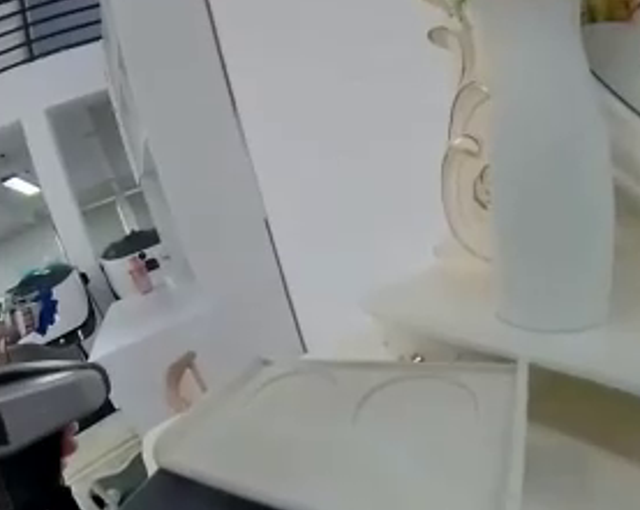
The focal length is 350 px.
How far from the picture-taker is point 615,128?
0.21 meters

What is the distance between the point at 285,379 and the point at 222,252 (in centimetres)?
76.1

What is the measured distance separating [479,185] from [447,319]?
0.468 feet

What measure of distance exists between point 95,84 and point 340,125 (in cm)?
307.7

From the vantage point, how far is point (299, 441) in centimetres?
20.3

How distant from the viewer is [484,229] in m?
0.34

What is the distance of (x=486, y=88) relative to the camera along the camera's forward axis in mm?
305

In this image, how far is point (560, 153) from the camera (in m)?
0.20

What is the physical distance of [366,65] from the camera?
458mm

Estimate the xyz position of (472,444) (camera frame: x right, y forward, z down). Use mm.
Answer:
(81, 155, 98)

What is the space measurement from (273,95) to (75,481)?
1303mm

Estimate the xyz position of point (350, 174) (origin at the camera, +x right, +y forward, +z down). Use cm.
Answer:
(4.7, 58.6, -13.2)

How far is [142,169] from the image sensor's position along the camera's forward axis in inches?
54.09

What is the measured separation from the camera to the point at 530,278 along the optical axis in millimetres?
224

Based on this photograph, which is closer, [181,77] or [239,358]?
[181,77]

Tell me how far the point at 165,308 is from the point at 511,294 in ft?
3.76

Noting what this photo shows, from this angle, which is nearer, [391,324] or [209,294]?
[391,324]

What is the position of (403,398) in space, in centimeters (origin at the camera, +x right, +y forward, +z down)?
(5.6, 21.6, 9.5)

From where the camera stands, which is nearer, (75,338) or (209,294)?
(209,294)

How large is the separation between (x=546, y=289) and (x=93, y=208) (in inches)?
140.29

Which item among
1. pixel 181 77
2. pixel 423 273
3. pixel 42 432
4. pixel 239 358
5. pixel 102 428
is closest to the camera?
pixel 42 432

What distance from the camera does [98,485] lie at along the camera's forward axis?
3.302ft

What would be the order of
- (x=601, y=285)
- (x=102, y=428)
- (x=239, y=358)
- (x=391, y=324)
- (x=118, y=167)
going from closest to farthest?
1. (x=601, y=285)
2. (x=391, y=324)
3. (x=239, y=358)
4. (x=102, y=428)
5. (x=118, y=167)
